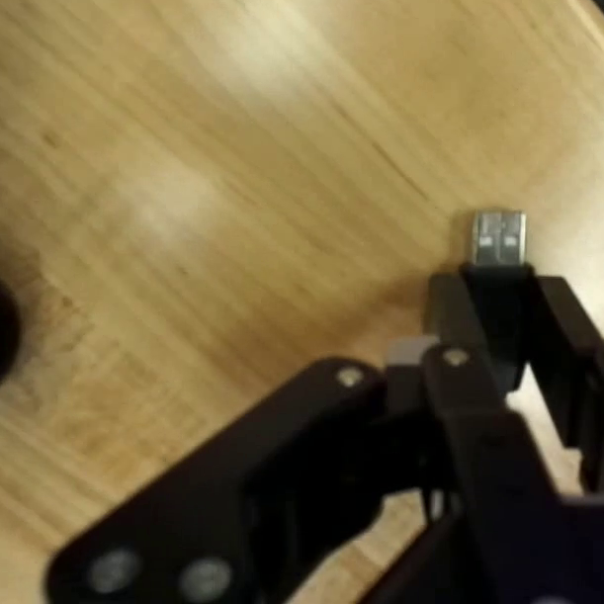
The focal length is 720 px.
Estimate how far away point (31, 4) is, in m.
0.15
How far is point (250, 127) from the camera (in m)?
0.16
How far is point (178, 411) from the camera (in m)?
0.17
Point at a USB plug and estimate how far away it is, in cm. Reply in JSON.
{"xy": [499, 240], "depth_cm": 16.9}
